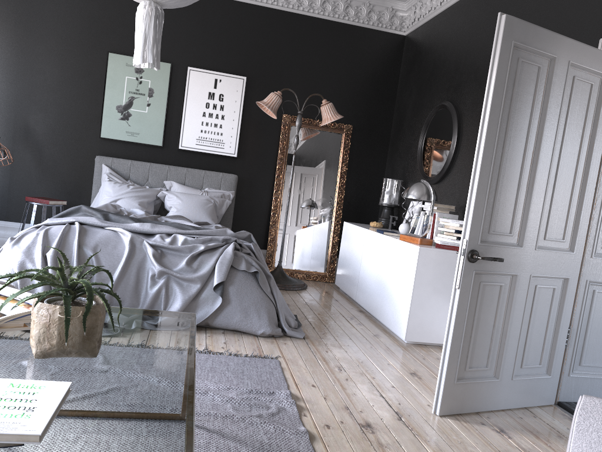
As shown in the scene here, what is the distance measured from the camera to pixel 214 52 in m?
6.79

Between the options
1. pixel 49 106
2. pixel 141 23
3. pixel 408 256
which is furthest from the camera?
pixel 49 106

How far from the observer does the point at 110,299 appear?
409cm

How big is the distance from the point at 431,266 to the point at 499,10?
99.7 inches

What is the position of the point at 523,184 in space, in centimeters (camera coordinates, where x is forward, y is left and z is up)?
(320, -137, 32)

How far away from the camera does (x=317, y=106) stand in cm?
645

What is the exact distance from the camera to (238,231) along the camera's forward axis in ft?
23.4

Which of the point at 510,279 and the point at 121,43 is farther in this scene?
the point at 121,43

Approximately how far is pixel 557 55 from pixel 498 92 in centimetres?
52

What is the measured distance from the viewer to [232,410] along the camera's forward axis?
2826mm

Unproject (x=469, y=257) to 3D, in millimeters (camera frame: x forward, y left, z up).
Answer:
(3046, -984, -123)

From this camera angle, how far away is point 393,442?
2735 mm

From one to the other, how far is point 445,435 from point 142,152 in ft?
17.3

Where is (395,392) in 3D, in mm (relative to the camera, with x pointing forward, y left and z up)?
(3440, -623, -1031)

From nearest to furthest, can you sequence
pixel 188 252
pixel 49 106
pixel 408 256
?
pixel 188 252 < pixel 408 256 < pixel 49 106

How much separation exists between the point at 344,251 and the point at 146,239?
2.96 metres

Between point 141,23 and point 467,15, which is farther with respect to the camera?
point 467,15

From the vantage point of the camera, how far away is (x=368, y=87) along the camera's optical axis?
7.24 metres

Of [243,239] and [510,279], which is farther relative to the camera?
[243,239]

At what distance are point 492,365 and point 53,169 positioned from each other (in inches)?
224

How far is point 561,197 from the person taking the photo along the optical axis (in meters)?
3.37

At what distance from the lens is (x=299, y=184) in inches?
280

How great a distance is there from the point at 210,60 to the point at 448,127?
3.22 meters
